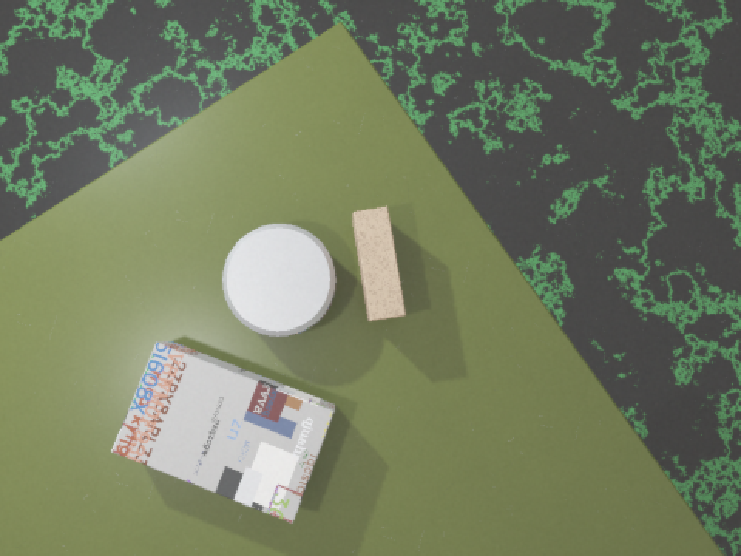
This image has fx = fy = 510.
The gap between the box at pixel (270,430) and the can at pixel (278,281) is 3 cm.
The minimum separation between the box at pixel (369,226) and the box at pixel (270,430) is 7 cm.
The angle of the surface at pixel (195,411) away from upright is 90 deg.
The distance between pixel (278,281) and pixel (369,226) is 8 cm.
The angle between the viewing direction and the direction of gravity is 6 deg.
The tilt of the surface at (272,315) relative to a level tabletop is 0 deg.
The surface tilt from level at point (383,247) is 0 deg.
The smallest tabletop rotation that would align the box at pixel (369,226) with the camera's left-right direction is 81 deg.
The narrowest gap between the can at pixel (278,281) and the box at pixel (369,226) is 2 cm.
